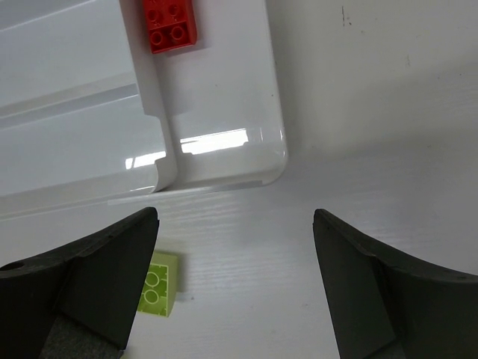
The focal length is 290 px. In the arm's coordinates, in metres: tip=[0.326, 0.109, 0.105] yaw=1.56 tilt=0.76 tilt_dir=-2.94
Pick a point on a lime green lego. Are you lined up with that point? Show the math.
Lime green lego: pixel (158, 295)
Where the gripper would land if it went straight down: (260, 187)
Gap right in the picture ≈ -0.082 m
Gap up in the picture ≈ -0.092 m
Picture right, in the arm's axes = (cos(yaw), sin(yaw)) = (cos(1.56), sin(1.56)) = (0.011, 1.000)
Picture up, in the arm's axes = (-sin(yaw), cos(yaw)) = (-1.000, 0.011)
Move = gap right · picture right + gap up · picture up = -0.082 · (0.011, 1.000) + (-0.092) · (-1.000, 0.011) = (0.091, -0.083) m
Target = tip + move = (0.326, 0.109) + (0.091, -0.083) = (0.417, 0.026) m
Length of the move = √(0.091² + (-0.083)²) = 0.123 m
Lined up (within 0.02 m)? 0.123 ≥ 0.02, so no
